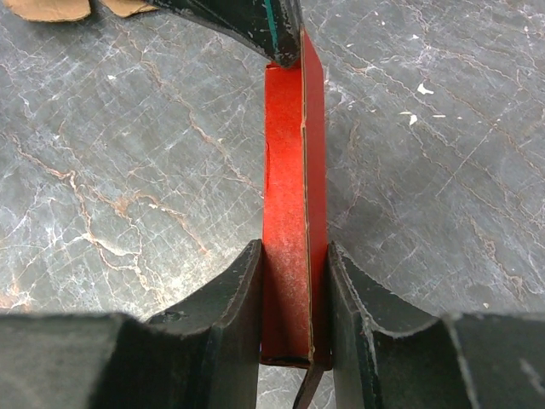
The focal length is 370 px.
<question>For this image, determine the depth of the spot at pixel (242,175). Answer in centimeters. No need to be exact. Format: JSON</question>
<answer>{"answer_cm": 24}</answer>
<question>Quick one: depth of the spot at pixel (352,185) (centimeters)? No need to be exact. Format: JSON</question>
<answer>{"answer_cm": 23}</answer>
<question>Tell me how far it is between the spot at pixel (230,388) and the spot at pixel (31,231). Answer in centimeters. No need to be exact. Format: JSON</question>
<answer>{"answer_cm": 23}</answer>
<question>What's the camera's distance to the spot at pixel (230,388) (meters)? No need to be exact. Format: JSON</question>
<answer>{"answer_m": 0.07}</answer>
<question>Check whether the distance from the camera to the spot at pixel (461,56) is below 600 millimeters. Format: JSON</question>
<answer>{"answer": true}</answer>
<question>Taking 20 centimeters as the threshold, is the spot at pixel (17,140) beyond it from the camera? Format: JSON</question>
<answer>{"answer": true}</answer>
